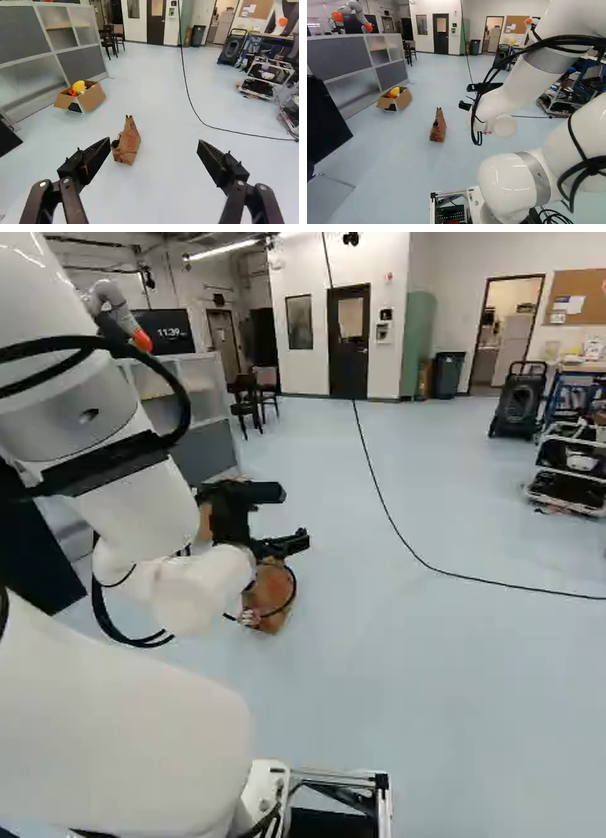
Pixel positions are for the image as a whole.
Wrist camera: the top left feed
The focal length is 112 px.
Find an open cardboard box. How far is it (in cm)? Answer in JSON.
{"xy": [80, 97], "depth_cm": 143.8}
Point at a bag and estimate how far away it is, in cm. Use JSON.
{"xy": [127, 142], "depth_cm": 97.3}
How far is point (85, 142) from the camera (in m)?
1.234
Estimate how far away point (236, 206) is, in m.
0.084
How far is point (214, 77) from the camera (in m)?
2.715
